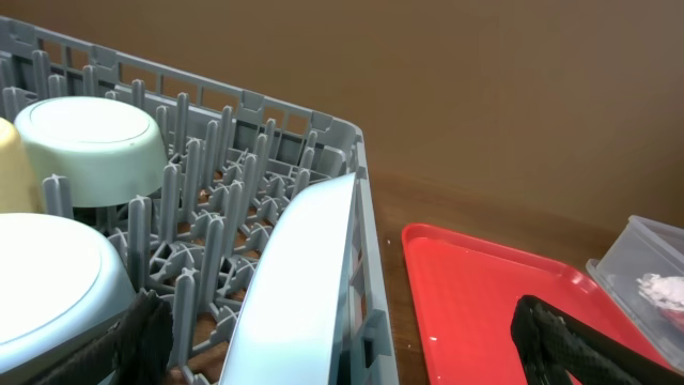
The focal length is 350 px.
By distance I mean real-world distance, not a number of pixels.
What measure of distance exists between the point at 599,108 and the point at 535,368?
660 mm

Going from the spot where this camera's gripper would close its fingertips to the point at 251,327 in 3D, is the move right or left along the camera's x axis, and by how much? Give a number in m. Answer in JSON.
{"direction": "left", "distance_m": 0.019}

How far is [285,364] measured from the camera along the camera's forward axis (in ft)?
0.21

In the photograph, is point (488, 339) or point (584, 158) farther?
point (584, 158)

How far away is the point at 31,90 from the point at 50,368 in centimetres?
52.1

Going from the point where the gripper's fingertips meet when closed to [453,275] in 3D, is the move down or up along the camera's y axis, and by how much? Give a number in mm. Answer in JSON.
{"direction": "down", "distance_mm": 65}

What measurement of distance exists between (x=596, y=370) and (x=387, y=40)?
0.55 meters

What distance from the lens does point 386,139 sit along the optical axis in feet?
2.05

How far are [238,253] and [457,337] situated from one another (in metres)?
0.23

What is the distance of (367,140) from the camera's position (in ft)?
2.05

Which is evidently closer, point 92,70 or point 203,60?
point 92,70

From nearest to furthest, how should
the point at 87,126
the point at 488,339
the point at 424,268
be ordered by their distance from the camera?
the point at 87,126, the point at 488,339, the point at 424,268

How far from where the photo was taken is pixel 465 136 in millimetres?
617

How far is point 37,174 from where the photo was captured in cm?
24.7

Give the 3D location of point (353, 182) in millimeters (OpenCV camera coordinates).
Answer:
(3, -4, 110)

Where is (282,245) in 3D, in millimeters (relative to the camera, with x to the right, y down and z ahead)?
(-15, 13, 89)

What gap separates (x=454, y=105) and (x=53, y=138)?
536mm

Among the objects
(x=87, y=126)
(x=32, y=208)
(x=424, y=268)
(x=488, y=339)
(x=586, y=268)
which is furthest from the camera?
(x=586, y=268)

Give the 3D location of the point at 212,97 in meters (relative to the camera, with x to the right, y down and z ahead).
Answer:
(-0.180, -0.132, 0.476)

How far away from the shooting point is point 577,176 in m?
0.65

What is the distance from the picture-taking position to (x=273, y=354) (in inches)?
2.64

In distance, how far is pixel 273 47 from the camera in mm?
548

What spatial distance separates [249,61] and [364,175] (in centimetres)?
33.7

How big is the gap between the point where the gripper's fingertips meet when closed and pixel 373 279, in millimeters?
126

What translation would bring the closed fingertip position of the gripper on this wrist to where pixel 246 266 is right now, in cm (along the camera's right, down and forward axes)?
(-8.1, 2.9, 20.0)

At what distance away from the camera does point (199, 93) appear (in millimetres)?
453

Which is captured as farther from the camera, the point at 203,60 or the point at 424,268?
the point at 203,60
